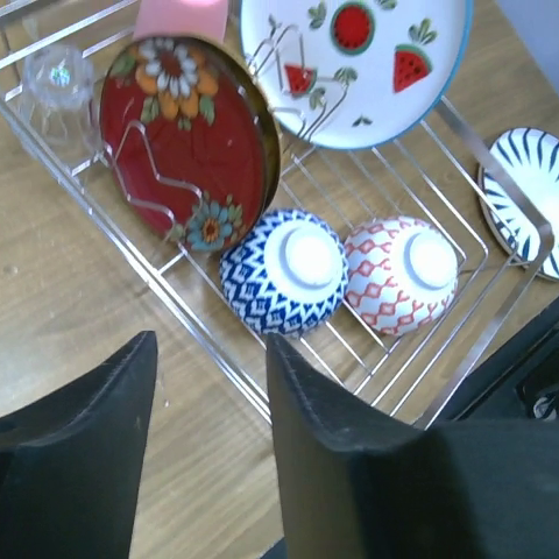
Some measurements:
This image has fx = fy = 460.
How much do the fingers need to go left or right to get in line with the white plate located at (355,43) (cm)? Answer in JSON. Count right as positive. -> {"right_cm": 11.5}
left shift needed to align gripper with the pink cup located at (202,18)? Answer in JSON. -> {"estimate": true}
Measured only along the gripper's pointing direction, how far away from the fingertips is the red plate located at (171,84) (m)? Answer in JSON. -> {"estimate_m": 0.232}
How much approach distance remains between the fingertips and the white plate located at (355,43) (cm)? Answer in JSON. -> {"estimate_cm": 33.0}
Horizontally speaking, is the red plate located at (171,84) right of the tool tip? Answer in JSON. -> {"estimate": false}
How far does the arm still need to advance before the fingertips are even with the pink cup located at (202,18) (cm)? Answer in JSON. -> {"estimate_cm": 28.1}
